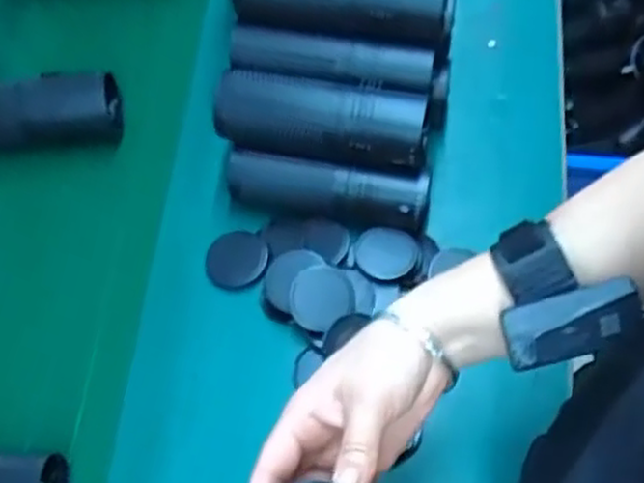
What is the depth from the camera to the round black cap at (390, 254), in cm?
61.8
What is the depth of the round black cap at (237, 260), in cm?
62.6
